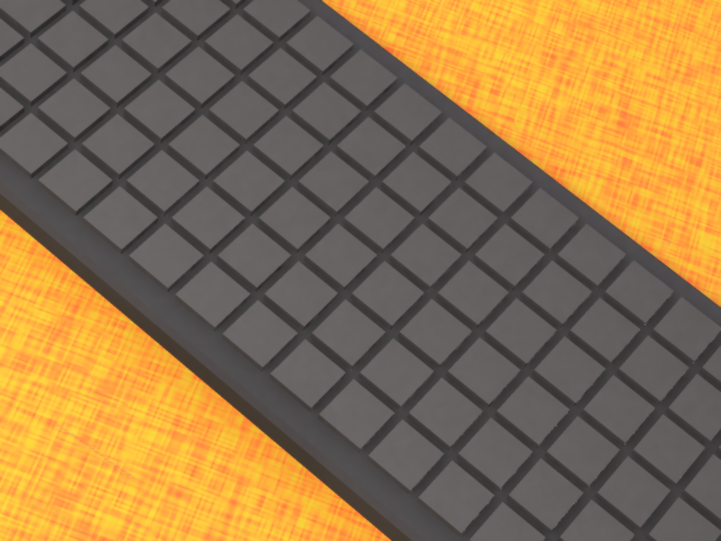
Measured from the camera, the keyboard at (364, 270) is 55.1 cm away.
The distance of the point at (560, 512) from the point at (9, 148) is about 20.1 cm.
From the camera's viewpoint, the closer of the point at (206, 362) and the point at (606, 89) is the point at (206, 362).
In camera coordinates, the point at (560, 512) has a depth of 51.8 cm.
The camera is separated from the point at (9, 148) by 55.0 cm.
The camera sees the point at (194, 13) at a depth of 58.6 cm.
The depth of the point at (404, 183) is 56.6 cm.
